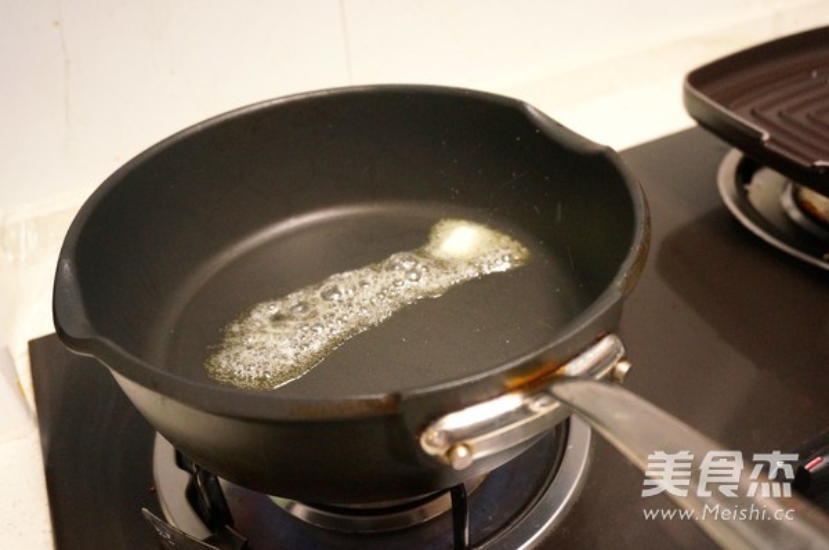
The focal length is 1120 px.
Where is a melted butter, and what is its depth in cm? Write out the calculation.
Pixel: (354, 306)
Edges: (207, 372), (509, 236)
Span in pixels = sqrt((509 - 207)^2 + (372 - 236)^2) = 331 px
Physical span: about 17.2 cm
Distance = focal length * physical span / span in pixels = 1120 * 17.2 / 331 = 58.2 cm
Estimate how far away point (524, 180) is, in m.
0.600
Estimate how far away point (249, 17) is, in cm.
65.6
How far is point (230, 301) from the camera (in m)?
0.587
